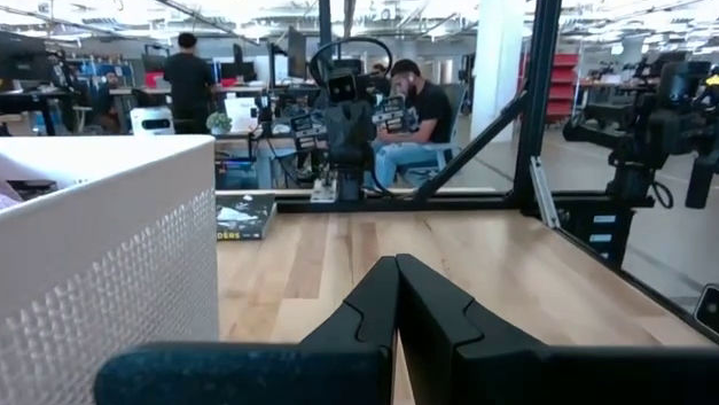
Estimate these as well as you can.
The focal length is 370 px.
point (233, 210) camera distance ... 71.9cm
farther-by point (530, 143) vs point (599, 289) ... 25.3cm
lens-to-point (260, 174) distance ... 244.0cm
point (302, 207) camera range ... 77.8cm
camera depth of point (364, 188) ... 78.7cm
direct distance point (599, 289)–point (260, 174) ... 220.4cm
